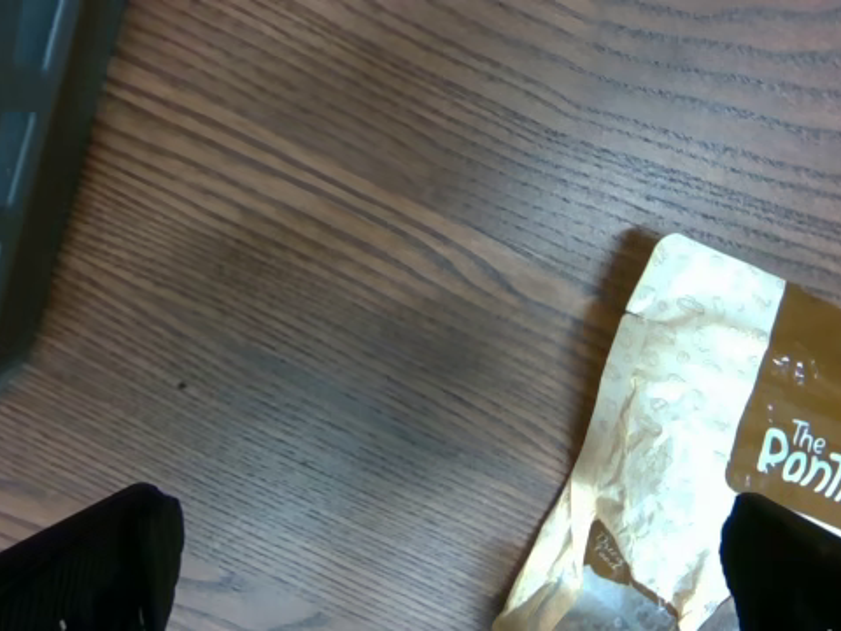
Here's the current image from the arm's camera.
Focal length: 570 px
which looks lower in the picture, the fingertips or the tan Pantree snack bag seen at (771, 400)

The fingertips are lower in the picture.

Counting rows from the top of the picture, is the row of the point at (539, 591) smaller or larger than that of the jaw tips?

The row number is larger for the point at (539, 591).

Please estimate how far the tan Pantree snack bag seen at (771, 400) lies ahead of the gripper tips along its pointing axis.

Around 7.4 centimetres to go.

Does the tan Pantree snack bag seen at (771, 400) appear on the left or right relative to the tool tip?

Confirmed: right.

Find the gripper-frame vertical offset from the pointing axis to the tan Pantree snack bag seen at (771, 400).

Shift 2.7 centimetres down.

